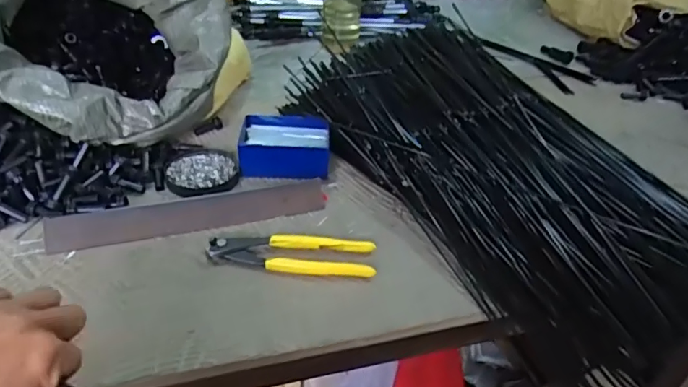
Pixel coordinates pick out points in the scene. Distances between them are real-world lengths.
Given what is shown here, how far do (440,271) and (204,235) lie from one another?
24.7 cm

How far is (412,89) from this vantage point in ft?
2.274

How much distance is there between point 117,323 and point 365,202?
0.294 meters

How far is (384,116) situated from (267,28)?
0.483 metres

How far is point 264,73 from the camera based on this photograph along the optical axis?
3.038 feet

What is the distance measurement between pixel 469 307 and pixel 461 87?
1.018ft

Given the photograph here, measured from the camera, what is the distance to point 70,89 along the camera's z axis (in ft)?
1.992

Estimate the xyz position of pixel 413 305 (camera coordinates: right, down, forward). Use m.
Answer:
(0.065, 0.104, 0.481)

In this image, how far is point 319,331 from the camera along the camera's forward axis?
0.462m

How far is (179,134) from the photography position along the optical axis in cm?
67.6

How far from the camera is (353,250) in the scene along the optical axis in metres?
0.535

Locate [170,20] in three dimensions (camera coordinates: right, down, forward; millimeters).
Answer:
(-231, -230, 690)

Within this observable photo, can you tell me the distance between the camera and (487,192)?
557mm

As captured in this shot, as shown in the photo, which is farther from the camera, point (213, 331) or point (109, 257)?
point (109, 257)

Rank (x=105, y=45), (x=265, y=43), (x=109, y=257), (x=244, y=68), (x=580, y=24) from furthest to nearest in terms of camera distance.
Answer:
(x=580, y=24), (x=265, y=43), (x=244, y=68), (x=105, y=45), (x=109, y=257)

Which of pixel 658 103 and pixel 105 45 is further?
pixel 658 103

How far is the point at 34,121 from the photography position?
59.3 cm

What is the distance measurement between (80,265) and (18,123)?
0.204 m

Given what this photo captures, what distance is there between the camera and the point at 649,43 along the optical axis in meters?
1.058

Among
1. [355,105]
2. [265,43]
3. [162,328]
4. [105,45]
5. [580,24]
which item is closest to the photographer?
[162,328]

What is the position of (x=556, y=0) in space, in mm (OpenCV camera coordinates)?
(516, -471, 1262)

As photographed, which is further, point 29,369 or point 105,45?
point 105,45

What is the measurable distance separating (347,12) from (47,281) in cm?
70.2
